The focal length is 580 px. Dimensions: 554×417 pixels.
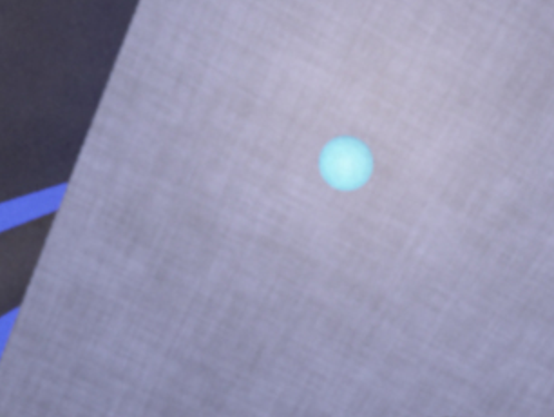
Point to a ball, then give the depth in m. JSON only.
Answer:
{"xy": [346, 162], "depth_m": 0.403}

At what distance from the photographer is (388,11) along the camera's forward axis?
415 mm

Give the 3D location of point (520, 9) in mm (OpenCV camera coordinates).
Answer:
(174, -141, 397)

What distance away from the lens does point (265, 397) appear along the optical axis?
0.50m

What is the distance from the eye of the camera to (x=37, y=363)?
526mm

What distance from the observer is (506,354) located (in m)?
0.45

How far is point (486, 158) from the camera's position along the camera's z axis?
42.2cm

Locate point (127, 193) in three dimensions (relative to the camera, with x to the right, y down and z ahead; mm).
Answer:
(-112, -10, 479)

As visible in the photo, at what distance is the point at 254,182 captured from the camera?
0.46 metres

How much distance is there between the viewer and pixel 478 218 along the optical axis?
0.43m

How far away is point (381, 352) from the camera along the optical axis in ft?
1.54
